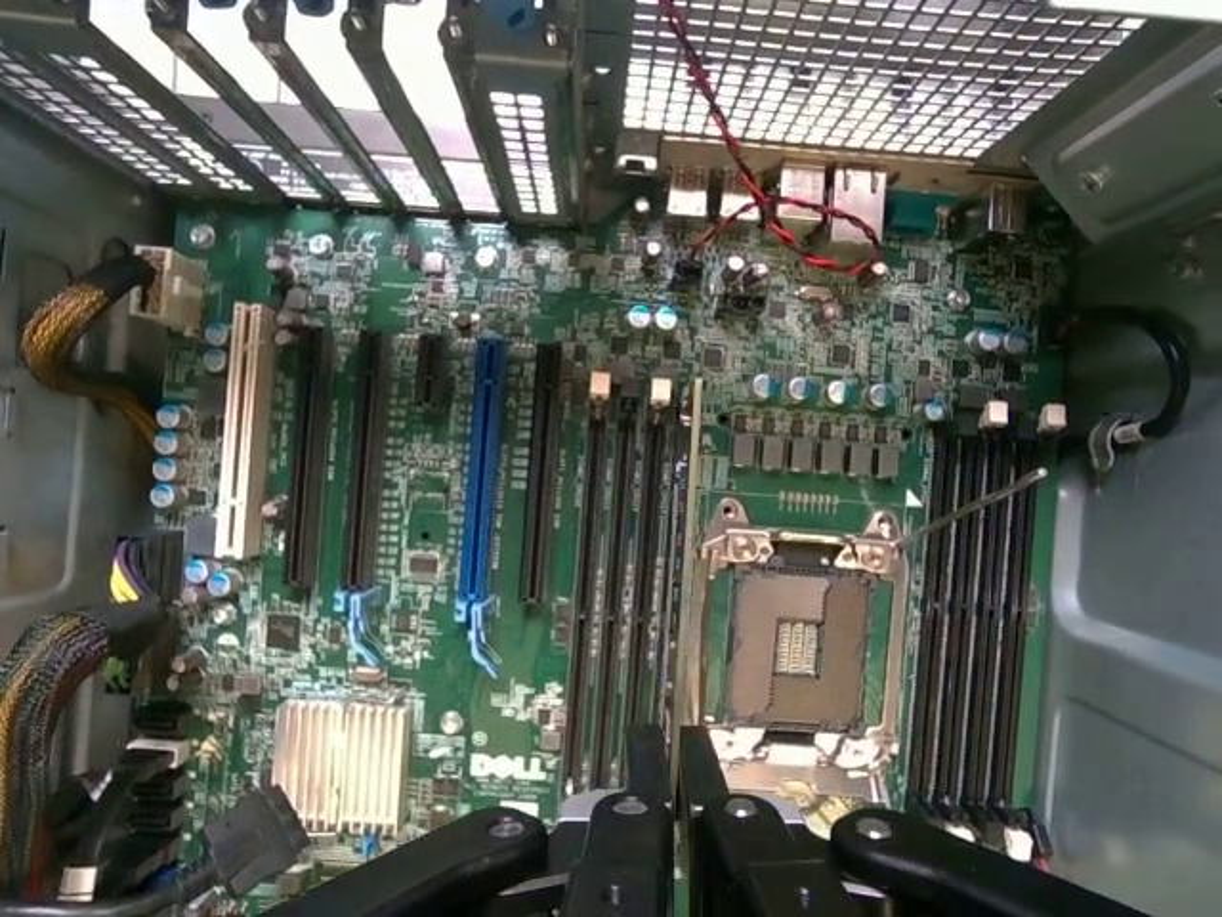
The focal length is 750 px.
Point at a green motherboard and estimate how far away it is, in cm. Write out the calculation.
Location: (413, 648)
Edge pixels: (188, 549), (1048, 526)
Apparent size = √((1048 - 188)² + (549 - 526)²) = 860 px
Physical size ≈ 31.1 cm
Distance from the camera = focal length × physical size / apparent size = 750 × 31.1 / 860 = 27.1 cm
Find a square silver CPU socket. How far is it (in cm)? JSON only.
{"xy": [800, 640], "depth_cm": 27.2}
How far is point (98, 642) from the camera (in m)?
0.195
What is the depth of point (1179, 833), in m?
0.211
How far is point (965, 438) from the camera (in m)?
0.268
